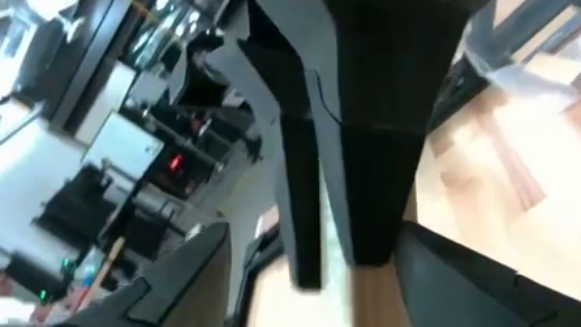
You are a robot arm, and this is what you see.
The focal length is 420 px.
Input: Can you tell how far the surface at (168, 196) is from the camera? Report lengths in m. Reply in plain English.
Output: It's about 5.026 m away.
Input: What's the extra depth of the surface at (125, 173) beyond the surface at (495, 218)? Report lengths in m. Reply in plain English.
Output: Roughly 4.223 m farther from the camera.
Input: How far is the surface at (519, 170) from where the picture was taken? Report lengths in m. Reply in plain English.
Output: Its depth is about 0.419 m.
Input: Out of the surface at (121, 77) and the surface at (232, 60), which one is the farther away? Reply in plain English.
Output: The surface at (121, 77) is further away.
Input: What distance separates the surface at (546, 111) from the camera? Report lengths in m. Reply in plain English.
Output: 0.439 m from the camera.
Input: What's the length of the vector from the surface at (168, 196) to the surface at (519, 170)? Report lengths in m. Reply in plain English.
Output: Just about 4.925 m.
